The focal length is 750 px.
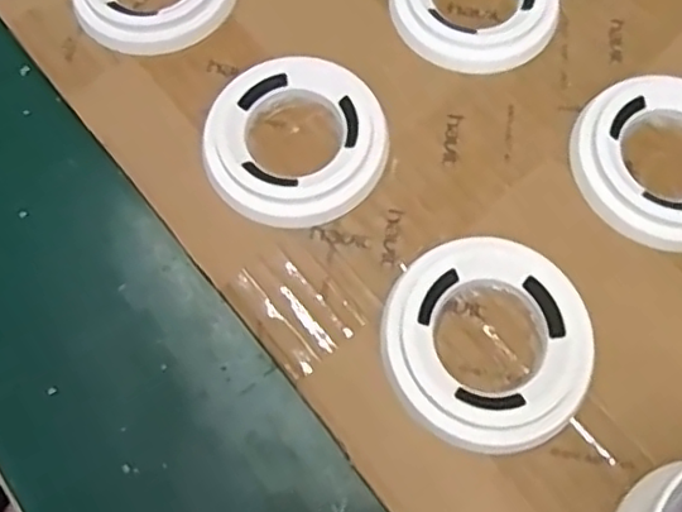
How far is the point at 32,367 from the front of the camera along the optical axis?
0.926 ft

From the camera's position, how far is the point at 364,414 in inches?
10.46

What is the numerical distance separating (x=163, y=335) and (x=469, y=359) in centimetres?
11.3

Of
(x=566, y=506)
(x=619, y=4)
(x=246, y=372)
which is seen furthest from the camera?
(x=619, y=4)

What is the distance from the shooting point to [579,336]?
26.2cm

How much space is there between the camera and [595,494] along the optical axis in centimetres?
25.6

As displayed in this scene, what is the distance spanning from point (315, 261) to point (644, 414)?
0.126 m

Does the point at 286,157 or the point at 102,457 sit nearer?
the point at 102,457

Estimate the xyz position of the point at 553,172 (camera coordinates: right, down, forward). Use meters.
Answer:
(0.084, -0.034, 0.291)

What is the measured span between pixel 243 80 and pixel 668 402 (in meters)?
0.198

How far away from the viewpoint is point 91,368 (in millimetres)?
284

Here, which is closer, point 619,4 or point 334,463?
point 334,463

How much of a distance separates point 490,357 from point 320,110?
11.6 centimetres

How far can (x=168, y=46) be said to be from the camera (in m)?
0.309

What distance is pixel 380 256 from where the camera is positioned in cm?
28.4

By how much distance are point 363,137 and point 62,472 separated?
15.8cm

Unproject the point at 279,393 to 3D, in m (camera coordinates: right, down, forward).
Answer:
(-0.022, 0.048, 0.280)

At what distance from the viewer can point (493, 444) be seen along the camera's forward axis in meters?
0.255

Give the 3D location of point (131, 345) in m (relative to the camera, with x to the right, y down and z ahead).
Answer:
(-0.077, 0.031, 0.287)

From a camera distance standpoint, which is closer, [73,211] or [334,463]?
[334,463]

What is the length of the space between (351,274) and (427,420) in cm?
5.8

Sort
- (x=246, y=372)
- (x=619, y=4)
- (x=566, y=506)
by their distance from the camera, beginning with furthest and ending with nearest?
(x=619, y=4), (x=246, y=372), (x=566, y=506)

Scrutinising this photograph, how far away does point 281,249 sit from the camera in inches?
11.08
